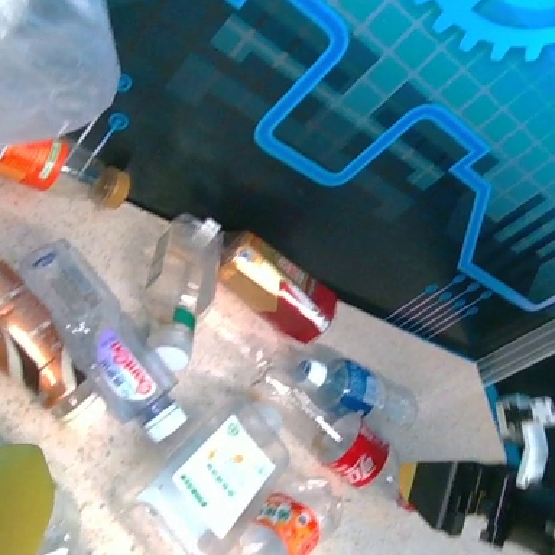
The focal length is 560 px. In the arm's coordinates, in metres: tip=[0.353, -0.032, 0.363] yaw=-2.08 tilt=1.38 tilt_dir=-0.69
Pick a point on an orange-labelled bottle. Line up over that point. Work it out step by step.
Orange-labelled bottle: pixel (276, 531)
Spot straight below the gripper: left of the image
Gap right in the image ≈ 0.225 m
Gap up in the image ≈ 0.149 m
Image right, in the arm's axes = (cos(yaw), sin(yaw)) = (cos(-2.08), sin(-2.08)) = (-0.487, -0.873)
Image up, in the arm's axes = (-sin(yaw), cos(yaw)) = (0.873, -0.487)
Move = gap right * image right + gap up * image up = 0.225 * (-0.487, -0.873) + 0.149 * (0.873, -0.487) = (0.021, -0.269) m
Target = tip + move = (0.353, -0.032) + (0.021, -0.269) = (0.374, -0.301) m
Length of the move = sqrt(0.021^2 + (-0.269)^2) = 0.270 m
Lined up before moving (within 0.02 m)? 0.270 >= 0.02, so no
